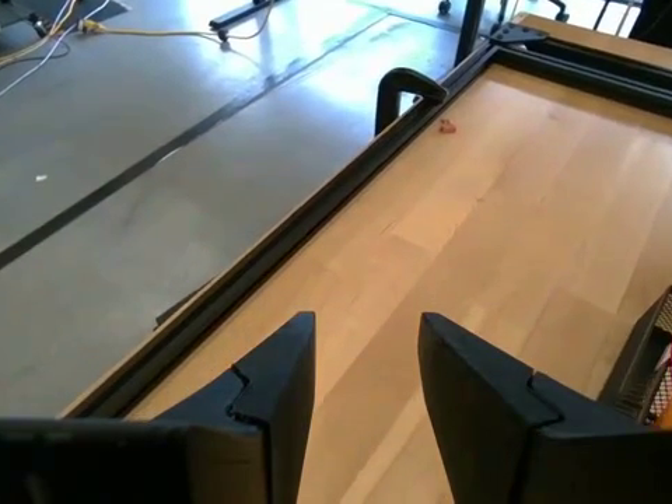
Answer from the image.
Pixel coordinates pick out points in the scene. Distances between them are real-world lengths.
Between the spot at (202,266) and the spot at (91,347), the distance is 0.40 m.
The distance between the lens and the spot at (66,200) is 1.68 m.
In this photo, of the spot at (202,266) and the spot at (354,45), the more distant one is the spot at (354,45).
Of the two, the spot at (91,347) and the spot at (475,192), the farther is the spot at (91,347).
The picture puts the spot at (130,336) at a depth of 1.30 m.
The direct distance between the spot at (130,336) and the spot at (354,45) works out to 1.96 m.
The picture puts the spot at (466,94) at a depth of 0.56 m.
